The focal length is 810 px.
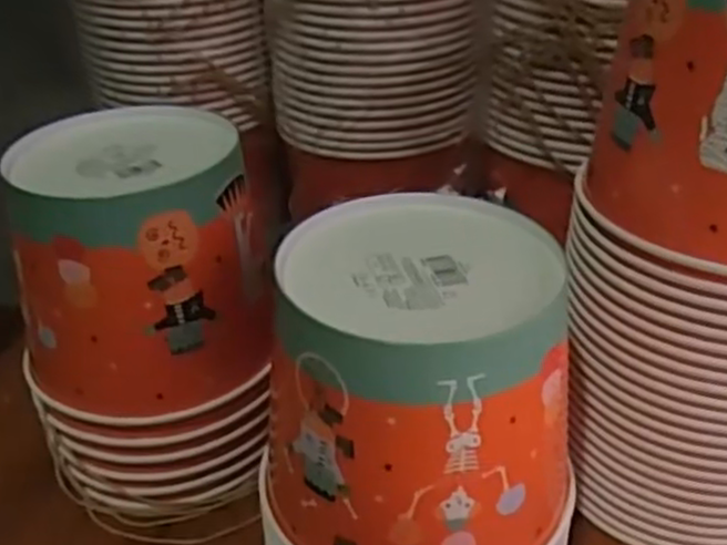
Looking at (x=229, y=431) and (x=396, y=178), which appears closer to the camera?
(x=229, y=431)

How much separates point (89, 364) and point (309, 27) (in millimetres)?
274

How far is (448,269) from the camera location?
380 millimetres

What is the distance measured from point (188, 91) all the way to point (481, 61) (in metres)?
0.221

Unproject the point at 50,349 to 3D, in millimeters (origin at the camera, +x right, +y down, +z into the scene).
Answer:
(-176, 43, 456)

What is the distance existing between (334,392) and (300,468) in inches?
2.15

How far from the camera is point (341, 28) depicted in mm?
552

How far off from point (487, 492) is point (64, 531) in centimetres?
27.0

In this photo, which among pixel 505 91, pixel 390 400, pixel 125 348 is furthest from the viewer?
pixel 505 91

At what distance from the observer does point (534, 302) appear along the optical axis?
350 millimetres

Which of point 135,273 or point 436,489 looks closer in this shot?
point 436,489

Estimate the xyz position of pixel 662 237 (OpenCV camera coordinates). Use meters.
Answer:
(0.139, -0.016, 0.379)

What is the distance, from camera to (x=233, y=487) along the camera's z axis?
1.608ft

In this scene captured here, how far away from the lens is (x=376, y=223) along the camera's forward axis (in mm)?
405

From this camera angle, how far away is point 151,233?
0.415 m

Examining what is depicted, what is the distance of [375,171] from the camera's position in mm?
616

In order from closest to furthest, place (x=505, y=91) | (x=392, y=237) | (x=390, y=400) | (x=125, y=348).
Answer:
(x=390, y=400) → (x=392, y=237) → (x=125, y=348) → (x=505, y=91)

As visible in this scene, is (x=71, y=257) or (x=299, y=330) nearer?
(x=299, y=330)

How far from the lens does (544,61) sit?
21.65 inches

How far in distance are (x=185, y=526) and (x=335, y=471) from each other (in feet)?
0.553

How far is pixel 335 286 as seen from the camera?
36.8 centimetres

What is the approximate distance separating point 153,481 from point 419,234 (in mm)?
222

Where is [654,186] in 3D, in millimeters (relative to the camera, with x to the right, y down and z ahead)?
(134, -39, 375)
